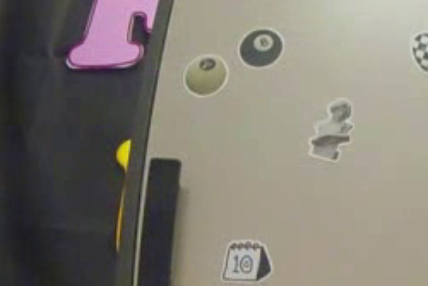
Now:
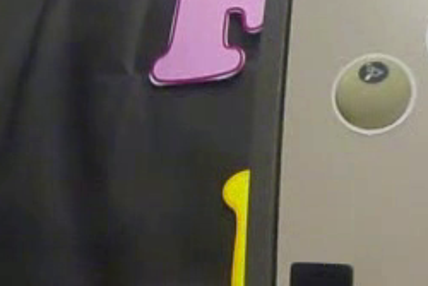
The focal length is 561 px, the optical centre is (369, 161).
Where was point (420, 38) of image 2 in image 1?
[235, 47]
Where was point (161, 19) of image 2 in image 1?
[80, 16]
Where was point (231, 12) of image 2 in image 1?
[136, 15]
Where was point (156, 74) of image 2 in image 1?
[72, 60]
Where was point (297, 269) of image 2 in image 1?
[153, 167]
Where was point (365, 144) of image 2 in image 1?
[198, 103]
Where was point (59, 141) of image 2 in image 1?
out of view
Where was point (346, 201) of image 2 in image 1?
[184, 133]
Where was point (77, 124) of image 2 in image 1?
[5, 95]
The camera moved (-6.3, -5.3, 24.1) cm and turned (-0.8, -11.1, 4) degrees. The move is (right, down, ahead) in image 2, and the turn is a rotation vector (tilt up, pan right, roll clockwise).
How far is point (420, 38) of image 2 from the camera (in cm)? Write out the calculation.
Match in image 1: (235, 47)
Lens distortion: too large to triangulate
Depth ≈ 30.1 cm
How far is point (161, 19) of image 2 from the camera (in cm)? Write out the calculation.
Match in image 1: (80, 16)
Lens distortion: too large to triangulate
Depth ≈ 91.7 cm
